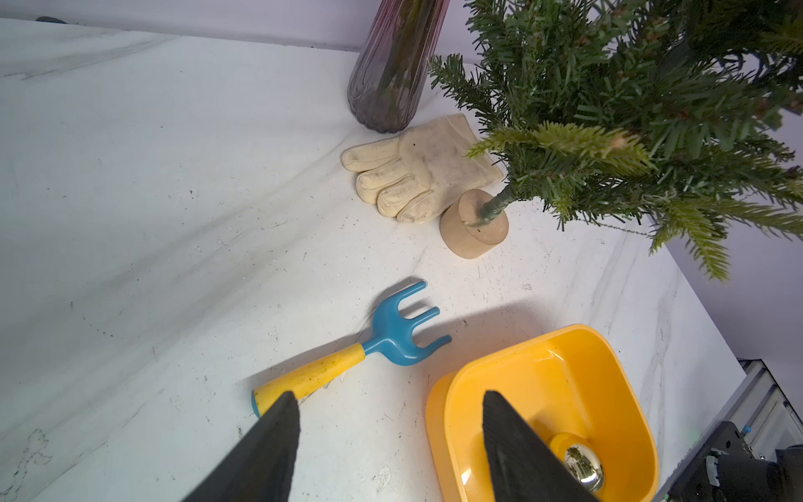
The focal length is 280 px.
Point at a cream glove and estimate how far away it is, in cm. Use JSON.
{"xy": [416, 170], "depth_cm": 40.4}
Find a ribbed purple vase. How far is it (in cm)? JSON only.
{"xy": [386, 84], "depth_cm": 36.1}
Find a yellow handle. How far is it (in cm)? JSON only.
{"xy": [316, 373], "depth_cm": 25.5}
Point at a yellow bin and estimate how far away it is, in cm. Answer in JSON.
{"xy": [558, 375], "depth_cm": 37.3}
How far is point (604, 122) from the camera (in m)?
0.171
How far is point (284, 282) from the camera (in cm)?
29.6
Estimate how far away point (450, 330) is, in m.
0.343
